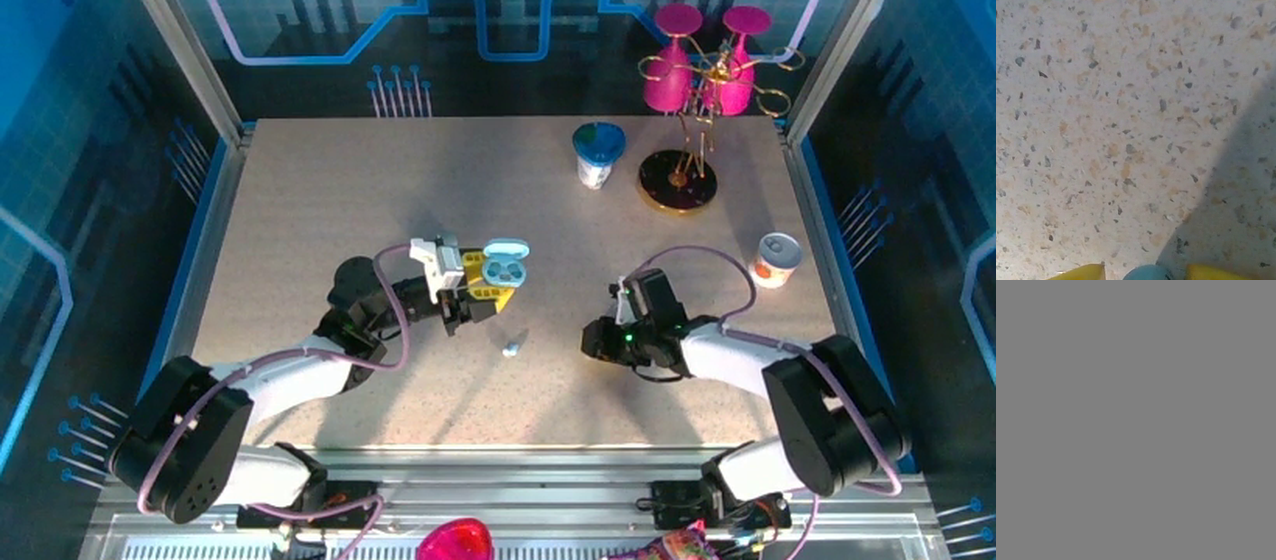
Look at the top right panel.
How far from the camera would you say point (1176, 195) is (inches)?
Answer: 3.7 in
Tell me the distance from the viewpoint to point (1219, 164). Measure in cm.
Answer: 8.7 cm
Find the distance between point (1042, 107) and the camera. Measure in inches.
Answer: 4.6 in
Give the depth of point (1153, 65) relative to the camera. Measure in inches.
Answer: 3.8 in
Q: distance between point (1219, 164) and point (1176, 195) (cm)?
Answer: 1.5 cm
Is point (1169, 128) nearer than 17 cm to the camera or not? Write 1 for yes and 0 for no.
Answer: 1
